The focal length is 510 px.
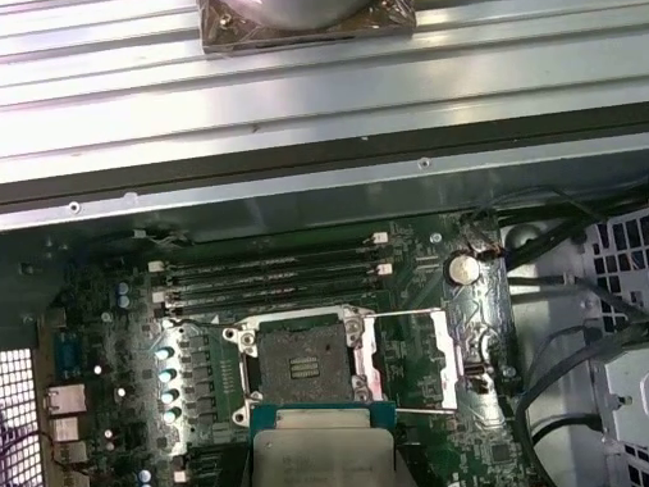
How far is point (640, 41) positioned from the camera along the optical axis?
39.4cm

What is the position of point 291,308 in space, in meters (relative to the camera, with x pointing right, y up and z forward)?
(-0.022, -0.043, 0.338)

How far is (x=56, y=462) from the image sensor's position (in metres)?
0.295

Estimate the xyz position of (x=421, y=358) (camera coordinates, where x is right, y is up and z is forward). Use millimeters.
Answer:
(64, -76, 339)

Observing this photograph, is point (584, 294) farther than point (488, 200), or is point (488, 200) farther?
point (584, 294)

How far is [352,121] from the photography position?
1.248 feet

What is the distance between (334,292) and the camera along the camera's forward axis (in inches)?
13.40

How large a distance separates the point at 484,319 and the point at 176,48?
0.298m

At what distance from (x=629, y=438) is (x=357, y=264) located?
17.7 centimetres

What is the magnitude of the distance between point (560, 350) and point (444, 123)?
0.179m

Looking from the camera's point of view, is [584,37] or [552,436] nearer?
[552,436]

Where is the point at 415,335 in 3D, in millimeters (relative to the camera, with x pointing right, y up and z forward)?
(60, -61, 341)

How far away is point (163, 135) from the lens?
14.73 inches

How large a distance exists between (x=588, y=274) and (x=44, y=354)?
14.49 inches

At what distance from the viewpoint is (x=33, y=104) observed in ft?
1.212

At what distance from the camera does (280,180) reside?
199mm

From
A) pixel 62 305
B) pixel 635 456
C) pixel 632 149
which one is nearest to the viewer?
pixel 632 149

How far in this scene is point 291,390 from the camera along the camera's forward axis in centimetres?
32.9

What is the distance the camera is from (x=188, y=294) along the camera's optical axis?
33.5cm

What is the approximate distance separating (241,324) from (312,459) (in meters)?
0.187

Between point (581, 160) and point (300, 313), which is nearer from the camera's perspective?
point (581, 160)

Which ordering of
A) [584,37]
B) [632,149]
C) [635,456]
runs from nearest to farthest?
[632,149], [635,456], [584,37]

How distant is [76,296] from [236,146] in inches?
6.08
